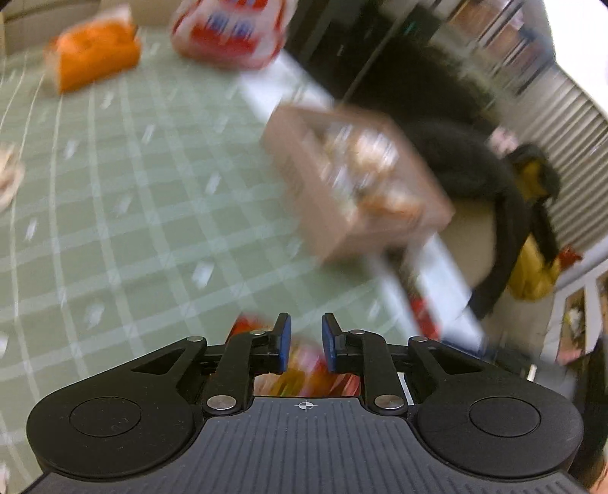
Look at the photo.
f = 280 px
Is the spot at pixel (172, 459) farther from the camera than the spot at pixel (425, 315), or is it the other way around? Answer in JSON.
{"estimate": "spot at pixel (425, 315)"}
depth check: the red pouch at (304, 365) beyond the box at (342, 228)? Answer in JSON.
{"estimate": false}
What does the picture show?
A black gripper over a table with a green checked cloth, with a colourful packet between its jaws, an open box of wrapped items, and other packages further back.
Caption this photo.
A gripper hovers above a colourful packet on a table with a checked cloth.
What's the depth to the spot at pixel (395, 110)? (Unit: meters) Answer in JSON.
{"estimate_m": 1.96}
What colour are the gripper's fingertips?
Dark blue
